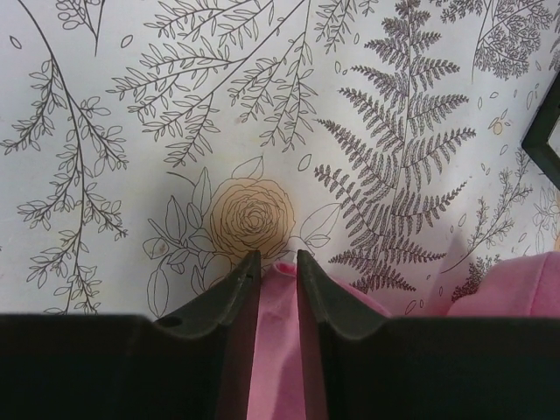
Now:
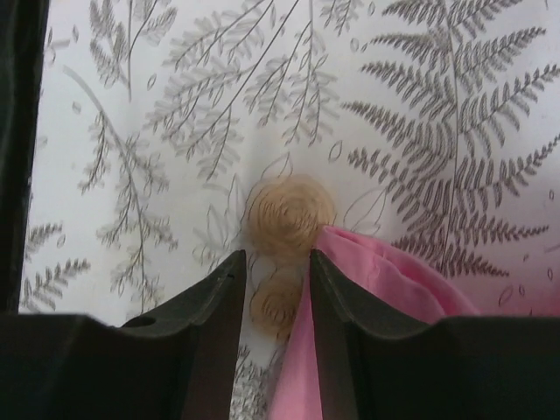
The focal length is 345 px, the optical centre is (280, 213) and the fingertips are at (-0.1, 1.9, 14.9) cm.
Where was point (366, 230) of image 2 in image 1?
[318, 240]
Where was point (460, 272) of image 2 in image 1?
[383, 285]
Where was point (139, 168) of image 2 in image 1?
[93, 138]
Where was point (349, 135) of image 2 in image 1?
[319, 150]
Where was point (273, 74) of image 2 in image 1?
[261, 73]
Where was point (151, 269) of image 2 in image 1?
[88, 259]
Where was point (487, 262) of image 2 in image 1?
[403, 279]
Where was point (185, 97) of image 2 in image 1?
[164, 70]
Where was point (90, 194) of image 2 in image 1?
[17, 158]
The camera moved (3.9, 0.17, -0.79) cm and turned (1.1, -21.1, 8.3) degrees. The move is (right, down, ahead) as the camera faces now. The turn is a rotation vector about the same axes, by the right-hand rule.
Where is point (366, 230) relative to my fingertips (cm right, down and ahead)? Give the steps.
In image 1: (318, 240)
Lens distortion: small
With the camera's turn undone = (318, 240) rotated by (-1.1, 21.1, -8.3) degrees = (463, 234)
Parallax in x = 463 - 366 = 97 px
Pixels from centre = 463 - 280 = 183 px
Depth = (focal length * move right - pixels from centre * move ahead) / parallax = (345 * 3.9 - 183 * (-0.79)) / 97 = (1345.5 - (-144.57)) / 97 = 1490.07 / 97 = 15.4 cm
Right of the camera = (x - centre x) * depth / focal length = (366 - 280) * 15.4 / 345 = 3.8 cm
Down from the camera = (y - centre y) * depth / focal length = (230 - 213) * 15.4 / 345 = 0.8 cm
From the fingertips = (right, down, depth) - fingertips = (3.8, 0.8, 15.4) - (-0.1, 1.9, 14.9) = (3.9, -1.1, 0.5) cm
Between the fingers? maybe
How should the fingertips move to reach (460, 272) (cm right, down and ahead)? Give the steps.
In image 1: (383, 285)
Lens distortion: small
With the camera's turn undone = (383, 285) rotated by (-1.1, 21.1, -8.3) degrees = (561, 279)
Parallax in x = 561 - 460 = 101 px
Pixels from centre = 561 - 280 = 281 px
Depth = (focal length * move right - pixels from centre * move ahead) / parallax = (345 * 3.9 - 281 * (-0.79)) / 101 = (1345.5 - (-221.99)) / 101 = 1567.49 / 101 = 15.5 cm
Right of the camera = (x - centre x) * depth / focal length = (460 - 280) * 15.5 / 345 = 8.1 cm
Down from the camera = (y - centre y) * depth / focal length = (272 - 213) * 15.5 / 345 = 2.7 cm
From the fingertips = (right, down, depth) - fingertips = (8.1, 2.7, 15.5) - (-0.1, 1.9, 14.9) = (8.2, 0.8, 0.6) cm
Between the fingers? no
